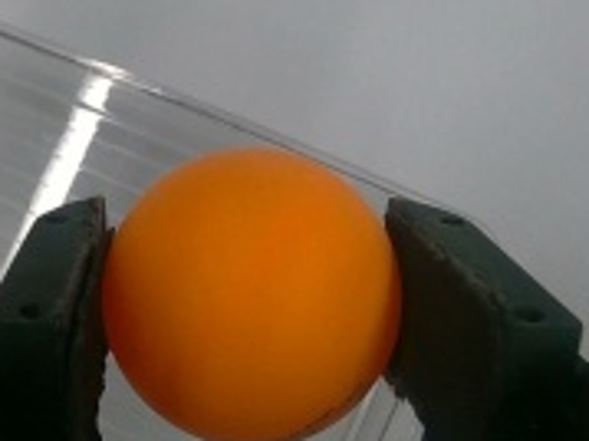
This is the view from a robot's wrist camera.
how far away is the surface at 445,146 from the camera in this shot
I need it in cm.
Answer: 22.6 cm
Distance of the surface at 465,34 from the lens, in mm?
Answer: 227 mm
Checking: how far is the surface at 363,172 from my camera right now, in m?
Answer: 0.225 m
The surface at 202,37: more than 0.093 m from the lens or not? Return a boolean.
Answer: true
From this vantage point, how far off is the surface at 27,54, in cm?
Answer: 22.8 cm
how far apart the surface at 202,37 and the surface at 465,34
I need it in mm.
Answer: 81 mm
